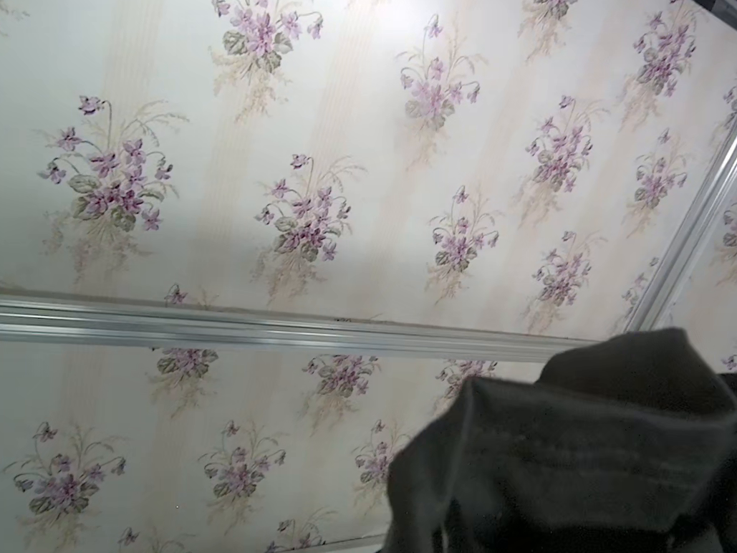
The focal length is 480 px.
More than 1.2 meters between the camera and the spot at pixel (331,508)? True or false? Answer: False.
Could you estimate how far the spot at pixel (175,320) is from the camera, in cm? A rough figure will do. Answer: 57 centimeters.
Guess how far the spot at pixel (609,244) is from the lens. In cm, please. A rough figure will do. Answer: 80 centimeters.
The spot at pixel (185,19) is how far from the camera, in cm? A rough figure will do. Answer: 50 centimeters.
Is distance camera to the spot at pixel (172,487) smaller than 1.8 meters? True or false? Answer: True.
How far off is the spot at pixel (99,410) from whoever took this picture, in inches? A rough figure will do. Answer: 26 inches.
